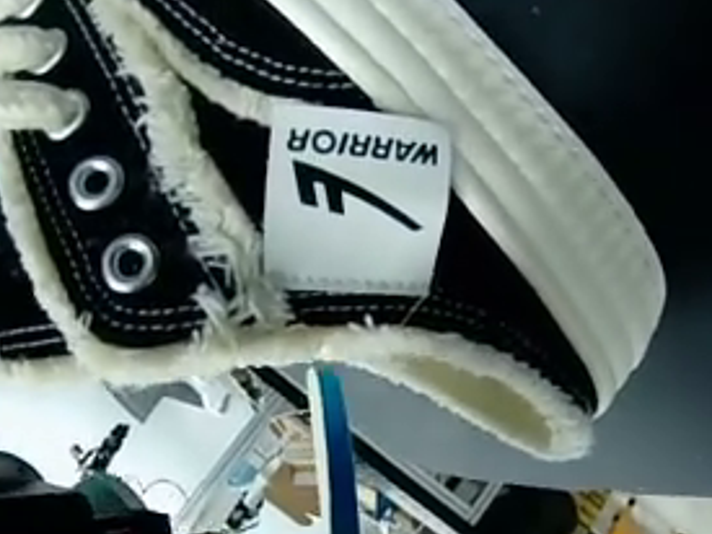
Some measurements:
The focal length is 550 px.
The distance from the camera to point (275, 291) comes out to one hundred one millimetres.
A string stretched from point (368, 340) to the shoe at (278, 185) would measure thirty-four millimetres.
The distance from the camera to point (368, 340) is one hundred five millimetres.
The shoe at (278, 185) is at a depth of one hundred millimetres.
The z-distance from the camera to point (60, 102) is ninety-seven millimetres.
Looking through the camera, point (164, 475) is about two thousand eight hundred sixty-one millimetres away.
The nearer to the camera, of point (570, 473) and point (407, 346), is point (407, 346).
